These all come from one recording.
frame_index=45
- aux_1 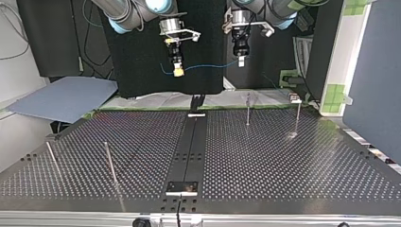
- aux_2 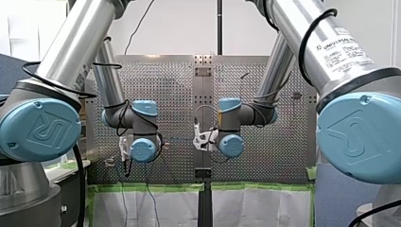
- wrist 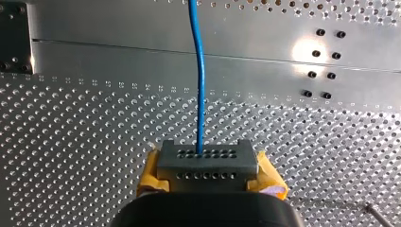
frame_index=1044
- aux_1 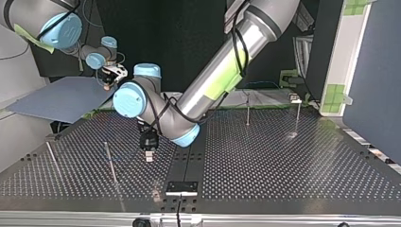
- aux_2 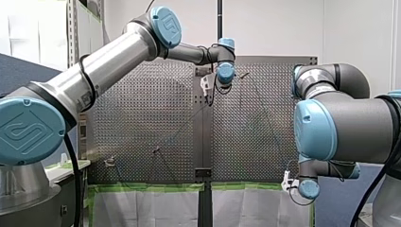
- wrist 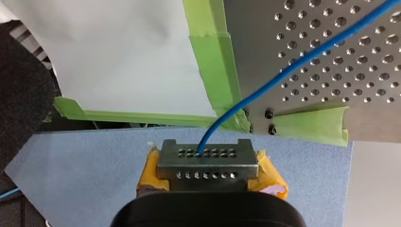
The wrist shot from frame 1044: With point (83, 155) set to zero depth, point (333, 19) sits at -0.27 m.
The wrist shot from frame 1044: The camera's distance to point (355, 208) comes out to 0.60 m.
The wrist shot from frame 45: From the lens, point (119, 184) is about 0.49 m away.
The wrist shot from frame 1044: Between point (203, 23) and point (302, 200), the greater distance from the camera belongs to point (302, 200).
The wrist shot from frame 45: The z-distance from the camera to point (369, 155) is 0.47 m.
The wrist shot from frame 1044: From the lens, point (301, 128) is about 0.34 m away.
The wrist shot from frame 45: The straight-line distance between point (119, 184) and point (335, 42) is 0.41 m.
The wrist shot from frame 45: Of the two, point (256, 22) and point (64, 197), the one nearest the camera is point (256, 22).
